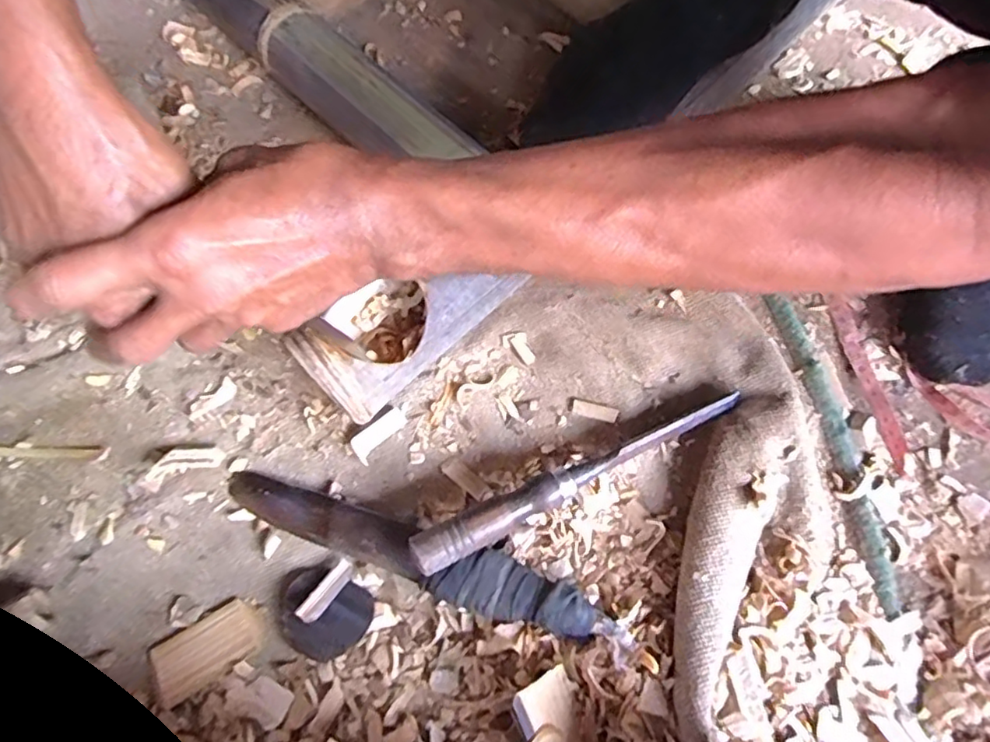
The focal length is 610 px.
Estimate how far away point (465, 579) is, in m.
0.38
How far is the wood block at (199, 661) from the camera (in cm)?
39.0
